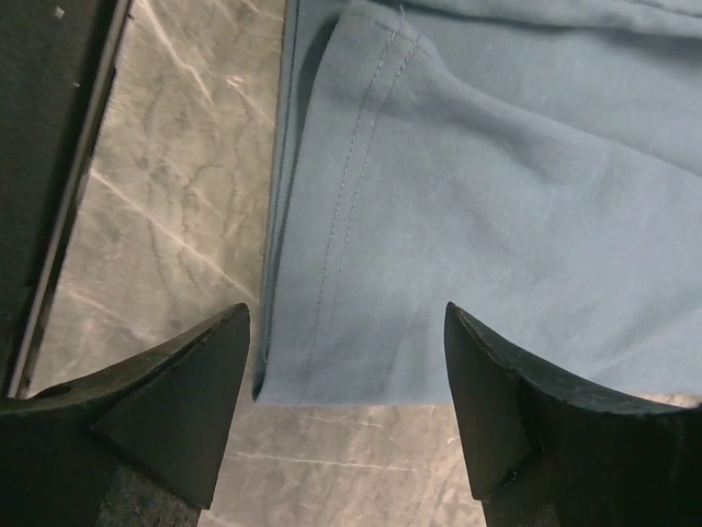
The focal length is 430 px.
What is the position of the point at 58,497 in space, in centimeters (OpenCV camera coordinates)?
(-4.3, 3.3, 6.0)

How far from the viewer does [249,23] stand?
0.434ft

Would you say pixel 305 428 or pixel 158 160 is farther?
pixel 305 428

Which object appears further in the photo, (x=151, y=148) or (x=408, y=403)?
(x=408, y=403)

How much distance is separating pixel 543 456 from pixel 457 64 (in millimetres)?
132

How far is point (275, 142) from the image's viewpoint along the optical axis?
14.5 cm

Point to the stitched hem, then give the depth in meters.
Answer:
(353, 187), 0.157 meters

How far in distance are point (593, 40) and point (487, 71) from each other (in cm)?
4.6

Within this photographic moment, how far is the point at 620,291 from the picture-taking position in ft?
0.676

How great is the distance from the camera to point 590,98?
0.169m

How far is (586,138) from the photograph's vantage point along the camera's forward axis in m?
0.175

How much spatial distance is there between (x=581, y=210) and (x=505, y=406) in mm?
132

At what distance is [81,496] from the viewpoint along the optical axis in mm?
65

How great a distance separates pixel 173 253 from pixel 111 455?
0.090m

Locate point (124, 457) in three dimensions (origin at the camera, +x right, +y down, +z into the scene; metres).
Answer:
(-0.040, 0.033, 0.072)

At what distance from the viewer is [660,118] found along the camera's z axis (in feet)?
0.592

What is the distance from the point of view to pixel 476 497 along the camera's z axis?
107 millimetres

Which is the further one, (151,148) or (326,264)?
(326,264)
